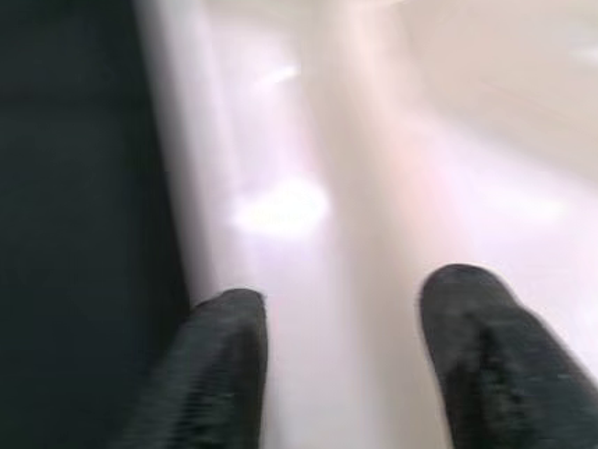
Work out how far the point at (162, 371) is from the camera's viewpoint. Use millimetres.

Measured from the camera, the point at (162, 371) is 72 millimetres away.

Work out how far the point at (510, 405) is from the camera's viewpoint. Use millimetres.

Measured from the camera, the point at (510, 405) is 65 millimetres away.

Work out how far the point at (147, 407) is from the camera's viewpoint. Use millimetres.

Measured from the camera, the point at (147, 407) is 66 millimetres away.

